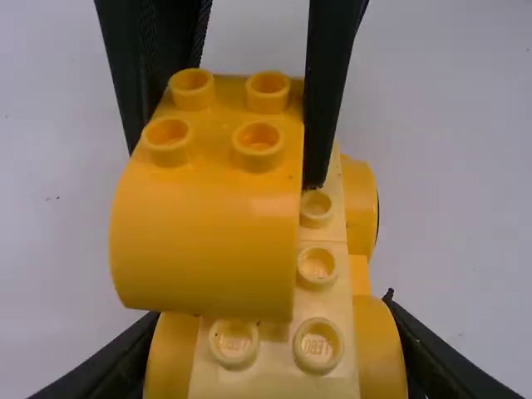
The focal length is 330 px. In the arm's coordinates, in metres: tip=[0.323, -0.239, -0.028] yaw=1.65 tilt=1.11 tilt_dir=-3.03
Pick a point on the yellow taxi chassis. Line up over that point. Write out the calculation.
Yellow taxi chassis: at (274, 377)
Going straight down, the gripper lands at: (274, 320)
Gap right in the image ~ 0.001 m
Gap up in the image ~ -0.020 m
Image right, in the arm's axes = (cos(yaw), sin(yaw)) = (cos(1.65), sin(1.65)) = (-0.079, 0.997)
Image up, in the arm's axes = (-sin(yaw), cos(yaw)) = (-0.997, -0.079)
Move = gap right * image right + gap up * image up = 0.001 * (-0.079, 0.997) + (-0.020) * (-0.997, -0.079) = (0.020, 0.003) m
Goal = tip + move = (0.323, -0.239) + (0.020, 0.003) = (0.343, -0.236) m
Length of the move = sqrt(0.020**2 + 0.003**2) = 0.02022 m
Lined up before the move (within 0.02 m)? 0.02022 >= 0.02, so no
